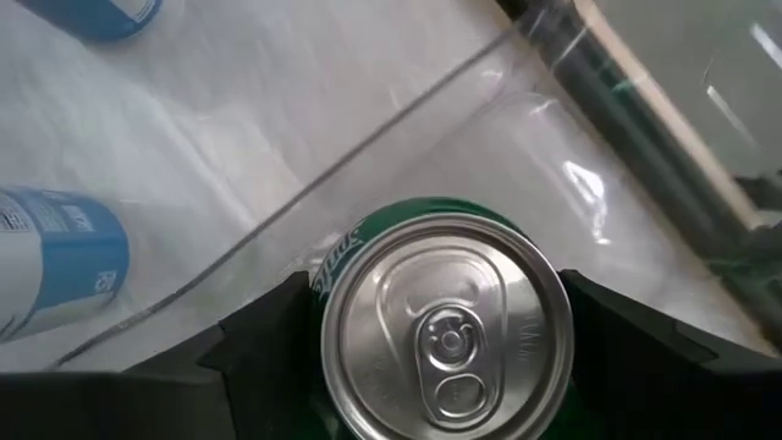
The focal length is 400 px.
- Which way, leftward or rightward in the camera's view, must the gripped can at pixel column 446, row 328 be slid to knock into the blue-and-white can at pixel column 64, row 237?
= leftward
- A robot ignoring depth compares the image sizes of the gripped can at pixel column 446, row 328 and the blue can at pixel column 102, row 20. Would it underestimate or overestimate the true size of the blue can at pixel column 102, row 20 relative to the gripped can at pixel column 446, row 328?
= underestimate
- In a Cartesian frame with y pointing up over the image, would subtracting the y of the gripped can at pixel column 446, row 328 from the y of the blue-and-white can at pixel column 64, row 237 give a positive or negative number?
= positive
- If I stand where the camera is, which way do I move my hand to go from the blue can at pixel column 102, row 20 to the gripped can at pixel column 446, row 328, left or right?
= right
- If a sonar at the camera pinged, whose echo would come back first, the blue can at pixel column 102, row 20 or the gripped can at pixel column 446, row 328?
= the gripped can
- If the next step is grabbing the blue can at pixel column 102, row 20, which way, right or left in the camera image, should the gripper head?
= left
